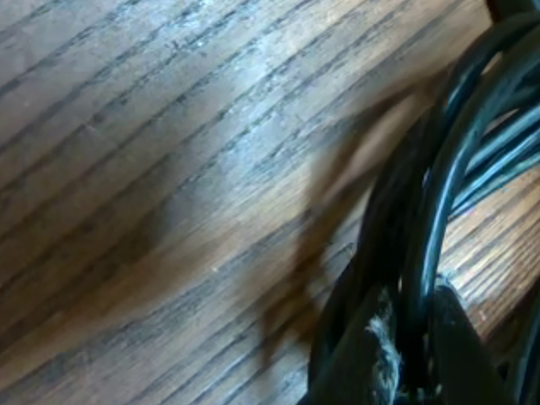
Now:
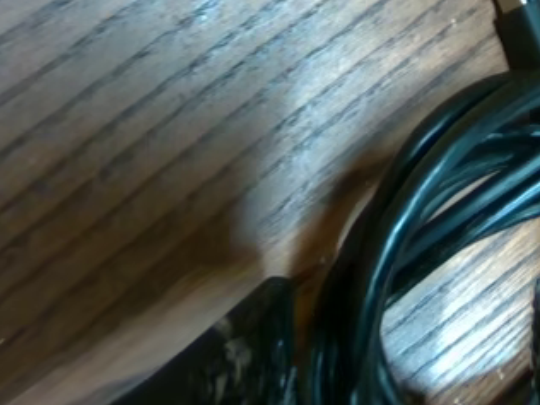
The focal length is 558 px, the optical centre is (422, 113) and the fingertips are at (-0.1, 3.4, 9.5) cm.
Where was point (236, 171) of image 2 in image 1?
[229, 119]
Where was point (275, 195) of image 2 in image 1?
[268, 142]
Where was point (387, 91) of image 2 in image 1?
[372, 43]
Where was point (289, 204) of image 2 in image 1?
[282, 151]
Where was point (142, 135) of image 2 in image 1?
[136, 82]
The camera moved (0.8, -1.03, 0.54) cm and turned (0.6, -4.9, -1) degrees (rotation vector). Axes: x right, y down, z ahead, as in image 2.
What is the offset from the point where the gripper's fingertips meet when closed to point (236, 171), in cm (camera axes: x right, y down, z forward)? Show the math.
Match in image 1: (229, 119)
Lens distortion: small
With the camera's turn undone = (229, 119) rotated by (-0.6, 4.9, 1) degrees = (281, 122)
Shift in y = 122 - 171 = -49 px
Pixels from centre = 122 - 113 = 9 px
Depth = (focal length * move down - pixels from centre * move ahead) / shift = (558 * (-1.03) - 9 * 0.54) / (-49) = (-574.74 - 4.86) / (-49) = -579.6 / (-49) = 11.8 cm
Right of the camera = (x - centre x) * depth / focal length = (236 - 422) * 11.8 / 558 = -3.9 cm
Down from the camera = (y - centre y) * depth / focal length = (171 - 113) * 11.8 / 558 = 1.2 cm
From the fingertips = (right, down, depth) - fingertips = (-3.9, 1.2, 11.8) - (-0.1, 3.4, 9.5) = (-3.8, -2.2, 2.3) cm
Between the fingers? no
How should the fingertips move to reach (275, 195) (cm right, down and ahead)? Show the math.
Match in image 1: (268, 142)
Lens distortion: small
With the camera's turn undone = (268, 142) rotated by (-0.6, 4.9, 1) degrees = (318, 145)
Shift in y = 145 - 195 = -50 px
Pixels from centre = 145 - 113 = 32 px
Depth = (focal length * move down - pixels from centre * move ahead) / shift = (558 * (-1.03) - 32 * 0.54) / (-50) = (-574.74 - 17.28) / (-50) = -592.02 / (-50) = 11.8 cm
Right of the camera = (x - centre x) * depth / focal length = (275 - 422) * 11.8 / 558 = -3.1 cm
Down from the camera = (y - centre y) * depth / focal length = (195 - 113) * 11.8 / 558 = 1.7 cm
From the fingertips = (right, down, depth) - fingertips = (-3.1, 1.7, 11.8) - (-0.1, 3.4, 9.5) = (-3.0, -1.7, 2.3) cm
Between the fingers? no
